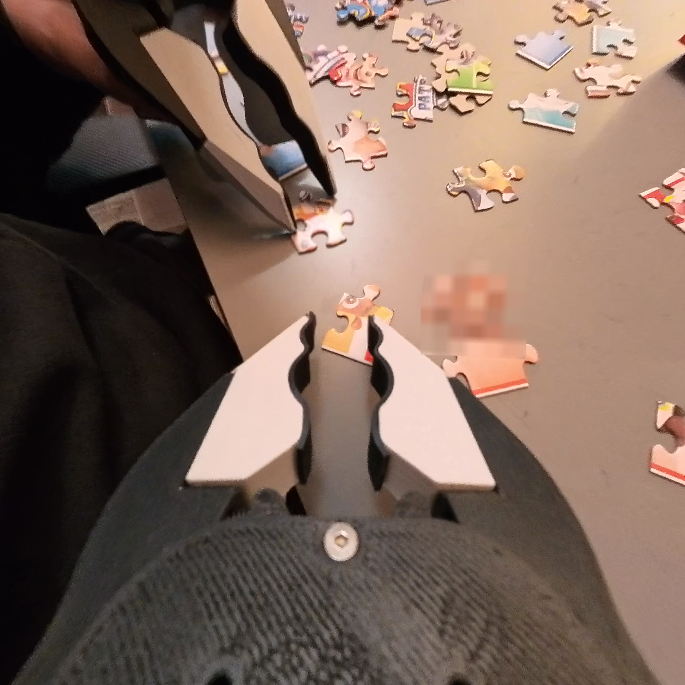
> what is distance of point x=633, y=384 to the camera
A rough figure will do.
about 16cm
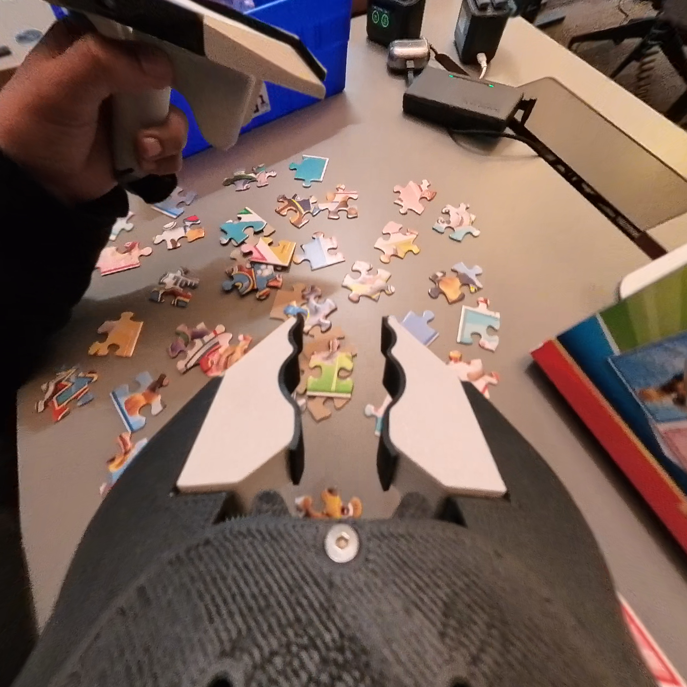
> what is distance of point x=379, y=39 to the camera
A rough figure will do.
about 43cm
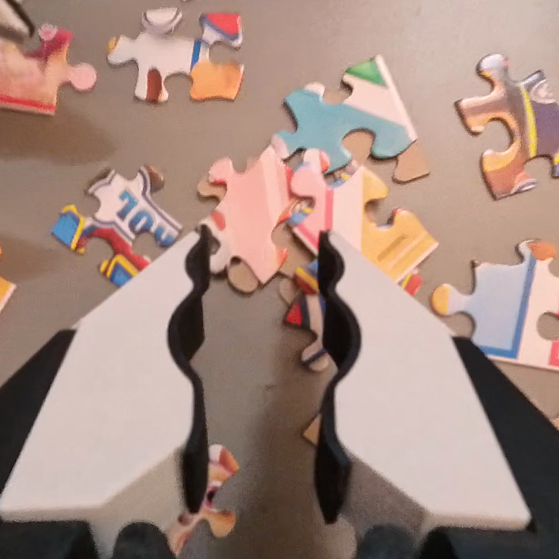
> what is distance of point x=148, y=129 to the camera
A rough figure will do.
about 18cm
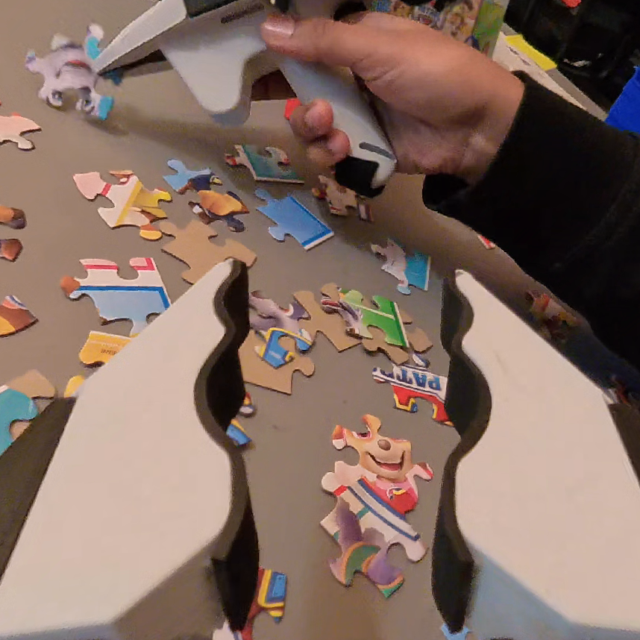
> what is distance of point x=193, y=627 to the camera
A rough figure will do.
about 7cm
